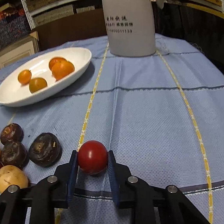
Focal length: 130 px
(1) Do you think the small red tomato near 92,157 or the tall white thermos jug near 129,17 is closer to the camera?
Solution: small red tomato
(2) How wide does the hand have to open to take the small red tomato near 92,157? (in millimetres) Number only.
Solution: 27
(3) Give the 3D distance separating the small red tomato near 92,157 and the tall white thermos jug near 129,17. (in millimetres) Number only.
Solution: 308
